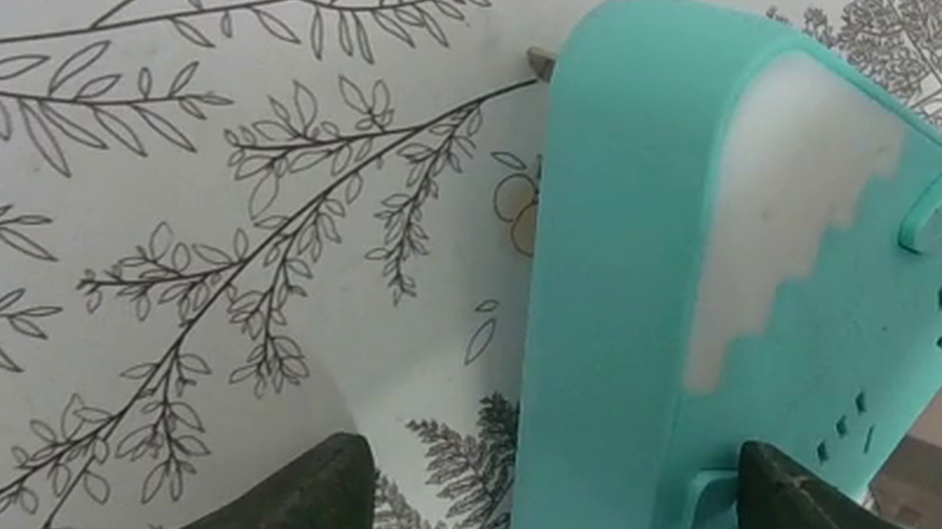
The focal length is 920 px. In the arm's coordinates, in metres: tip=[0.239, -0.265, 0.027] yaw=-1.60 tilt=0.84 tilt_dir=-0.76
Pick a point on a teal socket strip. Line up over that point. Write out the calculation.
Teal socket strip: pixel (619, 366)
Going straight down, the gripper lands at: (549, 456)
Gap right in the image ~ -0.004 m
Gap up in the image ~ 0.022 m
Image right, in the arm's axes = (cos(yaw), sin(yaw)) = (cos(-1.60), sin(-1.60)) = (-0.029, -1.000)
Image up, in the arm's axes = (-sin(yaw), cos(yaw)) = (1.000, -0.029)
Move = gap right * image right + gap up * image up = -0.004 * (-0.029, -1.000) + 0.022 * (1.000, -0.029) = (0.022, 0.003) m
Target = tip + move = (0.239, -0.265) + (0.022, 0.003) = (0.261, -0.262) m
Distance to move = sqrt(0.022**2 + 0.003**2) = 0.022 m
Lined up to begin with (within 0.02 m)? 0.022 >= 0.02, so no
